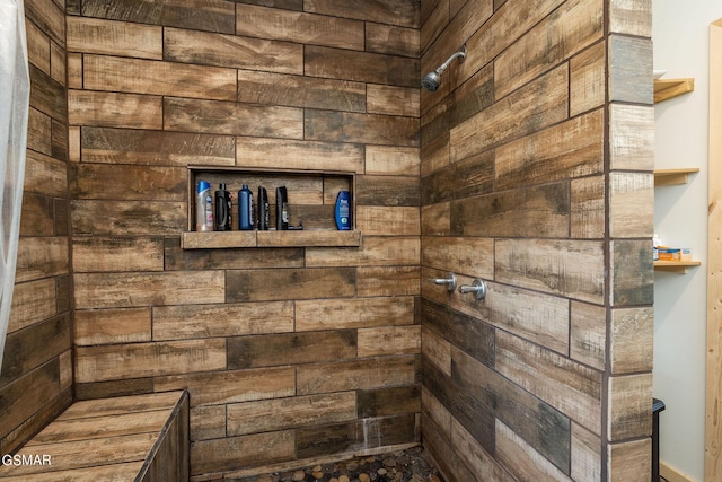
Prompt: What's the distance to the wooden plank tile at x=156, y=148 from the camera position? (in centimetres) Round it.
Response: ~165cm.

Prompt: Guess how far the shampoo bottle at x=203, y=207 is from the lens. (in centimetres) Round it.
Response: ~168cm.

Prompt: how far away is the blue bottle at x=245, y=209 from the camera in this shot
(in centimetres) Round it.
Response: ~170cm.

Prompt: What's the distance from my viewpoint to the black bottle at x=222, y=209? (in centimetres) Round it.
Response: ~169cm.

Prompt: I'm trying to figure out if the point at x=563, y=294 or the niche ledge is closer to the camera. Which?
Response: The point at x=563, y=294.

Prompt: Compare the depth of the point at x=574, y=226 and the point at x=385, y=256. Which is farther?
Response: The point at x=385, y=256.

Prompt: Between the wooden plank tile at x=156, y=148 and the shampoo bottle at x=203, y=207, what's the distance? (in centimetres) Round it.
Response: ~30cm.

